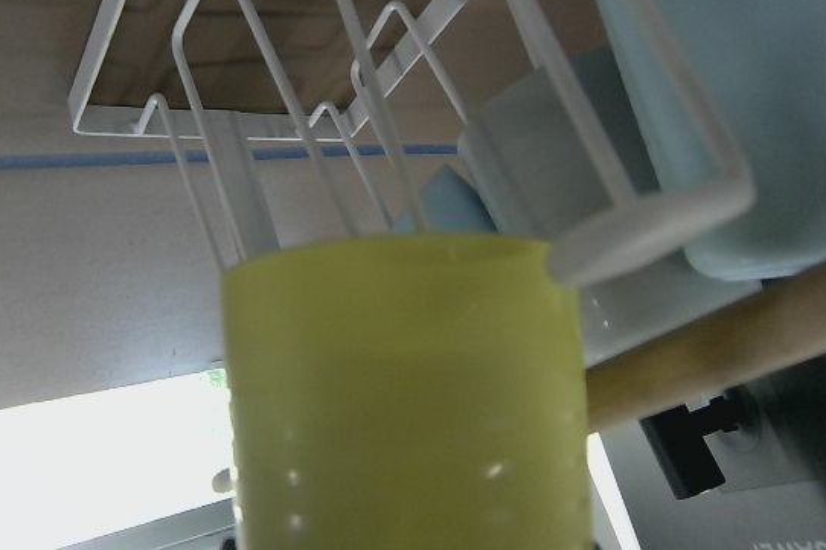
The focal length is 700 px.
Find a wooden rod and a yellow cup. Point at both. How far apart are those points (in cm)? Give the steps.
Wooden rod: pixel (781, 328), depth ≈ 11.7 cm
Yellow cup: pixel (404, 367), depth ≈ 10.0 cm
Difference across the image ≈ 6.4 cm
Depth difference = 11.7 − 10.0 = 1.7 cm
Straight-line distance = √(difference across the image² + depth difference²) = √(6.4² + 1.7²) = 6.6 cm
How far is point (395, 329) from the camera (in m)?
0.101
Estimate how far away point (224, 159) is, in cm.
29.9
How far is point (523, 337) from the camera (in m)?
0.107
